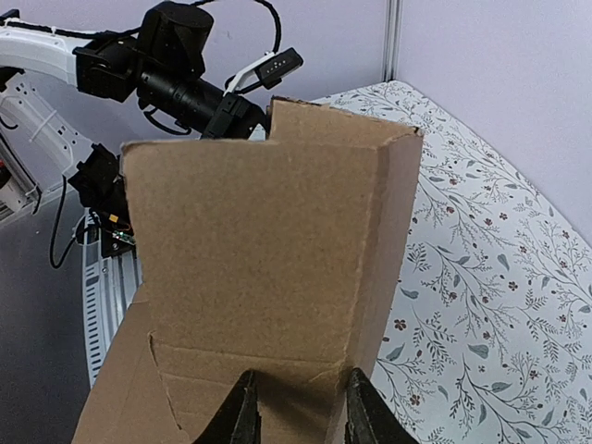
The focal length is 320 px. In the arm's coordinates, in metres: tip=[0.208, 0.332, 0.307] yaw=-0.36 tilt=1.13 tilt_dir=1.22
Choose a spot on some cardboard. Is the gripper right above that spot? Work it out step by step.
Cardboard: pixel (272, 240)
Going straight down, the gripper lands at: (301, 382)
Offset right in the image ~ -0.006 m
Offset up in the image ~ 0.024 m
Image right, in the arm's axes = (cos(yaw), sin(yaw)) = (cos(-0.36), sin(-0.36)) = (0.936, -0.352)
Image up, in the arm's axes = (-sin(yaw), cos(yaw)) = (0.352, 0.936)
Move = offset right * image right + offset up * image up = -0.006 * (0.936, -0.352) + 0.024 * (0.352, 0.936) = (0.003, 0.025) m
Goal = tip + move = (0.208, 0.332) + (0.003, 0.025) = (0.211, 0.357) m
Distance to move = sqrt(0.003**2 + 0.025**2) = 0.025 m
Lined up (within 0.02 m)? 0.025 >= 0.02, so no
